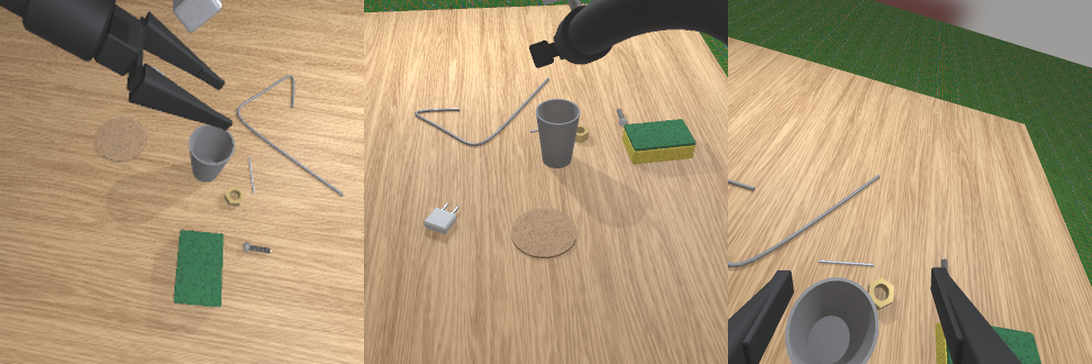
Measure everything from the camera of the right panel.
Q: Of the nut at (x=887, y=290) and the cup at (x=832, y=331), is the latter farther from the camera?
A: no
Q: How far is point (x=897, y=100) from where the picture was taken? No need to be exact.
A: 64 centimeters
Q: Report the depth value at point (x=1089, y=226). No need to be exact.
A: 162 centimeters
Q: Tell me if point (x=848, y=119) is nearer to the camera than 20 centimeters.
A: no
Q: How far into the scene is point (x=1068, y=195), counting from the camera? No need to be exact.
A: 177 centimeters
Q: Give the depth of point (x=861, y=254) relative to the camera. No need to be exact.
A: 34 centimeters
